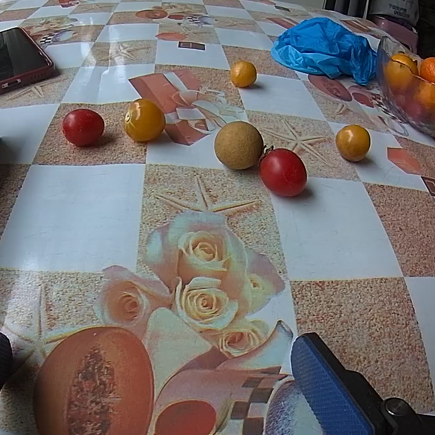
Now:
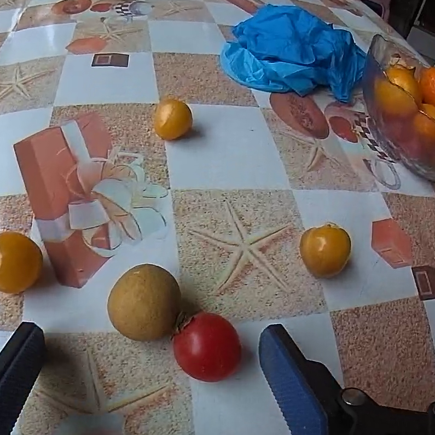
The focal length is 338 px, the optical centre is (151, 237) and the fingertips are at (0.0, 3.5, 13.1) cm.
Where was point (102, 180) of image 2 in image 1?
[197, 100]
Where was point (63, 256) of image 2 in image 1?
[175, 130]
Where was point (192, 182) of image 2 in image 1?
[259, 108]
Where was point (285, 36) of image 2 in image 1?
[318, 36]
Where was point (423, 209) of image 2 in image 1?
[428, 151]
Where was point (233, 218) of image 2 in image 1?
[289, 128]
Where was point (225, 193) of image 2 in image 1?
[281, 116]
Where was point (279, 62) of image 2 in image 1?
[313, 53]
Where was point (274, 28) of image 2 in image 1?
[310, 32]
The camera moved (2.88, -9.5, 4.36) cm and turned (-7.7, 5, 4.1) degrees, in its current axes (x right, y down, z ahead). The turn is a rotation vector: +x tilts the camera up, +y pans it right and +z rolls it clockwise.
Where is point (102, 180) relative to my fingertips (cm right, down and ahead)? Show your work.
Same point in image 1: (197, 100)
Lens distortion: too large to triangulate
Depth by eye ~ 15.7 cm
Right of the camera = (x - centre x) * depth / focal length = (102 - 151) * 15.7 / 338 = -2.3 cm
Down from the camera = (y - centre y) * depth / focal length = (180 - 237) * 15.7 / 338 = -2.6 cm
From the fingertips = (right, down, depth) - fingertips = (-2.3, -2.6, 15.7) - (0.0, 3.5, 13.1) = (-2.3, -6.1, 2.6) cm
Would the fingertips close on that exact spot? no
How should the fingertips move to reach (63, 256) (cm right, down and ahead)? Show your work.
Same point in image 1: (175, 130)
Lens distortion: small
With the camera's turn undone = (175, 130) rotated by (7.7, -5, -4.1) degrees = (136, 77)
Shift in y = 77 - 256 = -179 px
Pixels from centre = 77 - 237 = -160 px
Depth = (focal length * move down - pixels from centre * move ahead) / shift = (338 * (-9.5) - (-160) * 4.36) / (-179) = (-3211 - (-697.6)) / (-179) = -2513.4 / (-179) = 14.0 cm
Right of the camera = (x - centre x) * depth / focal length = (63 - 151) * 14.0 / 338 = -3.6 cm
Down from the camera = (y - centre y) * depth / focal length = (256 - 237) * 14.0 / 338 = 0.8 cm
From the fingertips = (right, down, depth) - fingertips = (-3.6, 0.8, 14.0) - (0.0, 3.5, 13.1) = (-3.6, -2.7, 0.9) cm
Would the fingertips close on that exact spot? no
